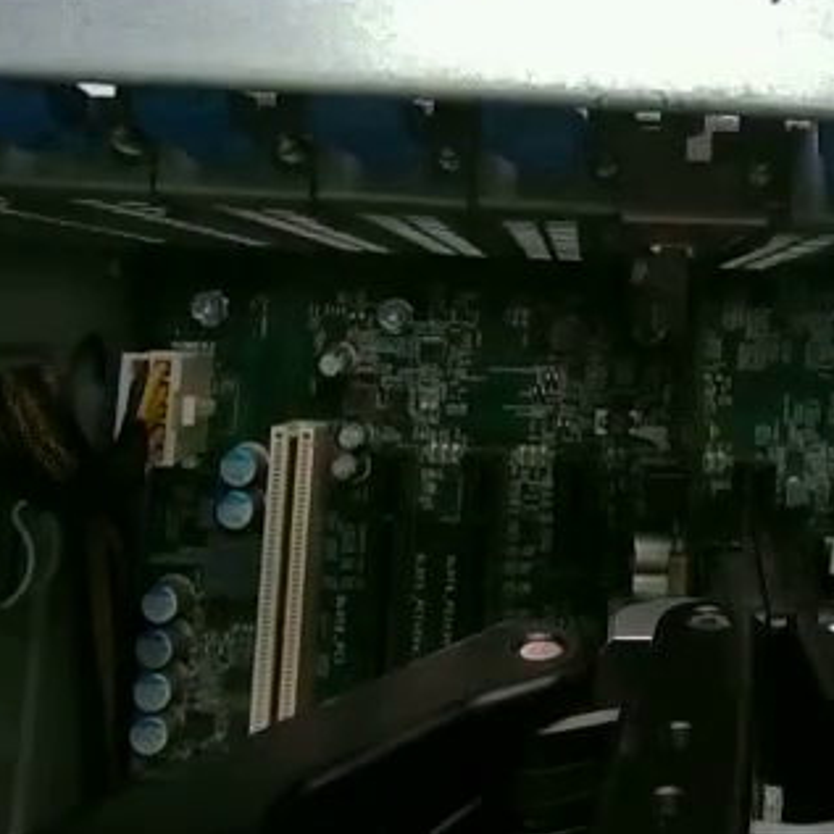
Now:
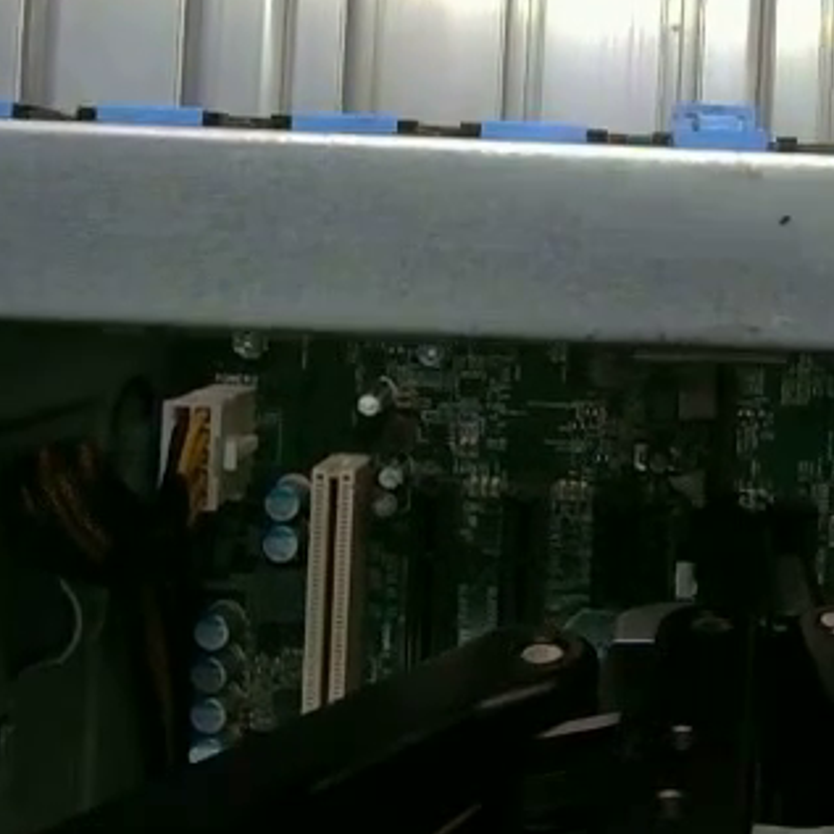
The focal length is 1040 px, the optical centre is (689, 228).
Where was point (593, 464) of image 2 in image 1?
[553, 429]
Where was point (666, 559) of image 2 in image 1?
[628, 523]
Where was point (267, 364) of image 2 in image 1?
[225, 331]
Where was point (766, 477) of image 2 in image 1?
[725, 440]
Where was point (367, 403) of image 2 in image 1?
[327, 363]
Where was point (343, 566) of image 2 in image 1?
[300, 530]
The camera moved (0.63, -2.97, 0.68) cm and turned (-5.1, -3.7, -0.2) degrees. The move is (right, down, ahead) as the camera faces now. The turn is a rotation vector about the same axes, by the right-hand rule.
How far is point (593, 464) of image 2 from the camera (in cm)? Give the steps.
Same point in image 1: (553, 429)
Lens distortion: small
Without the rotation = (553, 429) rotated by (5.1, 3.7, 0.2) degrees = (622, 333)
Parallax in y = 333 − 464 = -131 px
Pixels from centre = 333 − 228 = 105 px
Depth = (focal length × move down − pixels from centre × move ahead) / parallax = (1040 × (-2.97) − 105 × 0.68) / (-131) = (-3088.8 − 71.4) / (-131) = -3160.2 / (-131) = 24.1 cm
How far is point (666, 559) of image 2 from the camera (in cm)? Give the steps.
Same point in image 1: (628, 523)
Lens distortion: small
Without the rotation = (628, 523) rotated by (5.1, 3.7, 0.2) degrees = (695, 425)
Parallax in y = 425 − 559 = -134 px
Pixels from centre = 425 − 228 = 197 px
Depth = (focal length × move down − pixels from centre × move ahead) / parallax = (1040 × (-2.97) − 197 × 0.68) / (-134) = (-3088.8 − 133.96) / (-134) = -3222.76 / (-134) = 24.1 cm
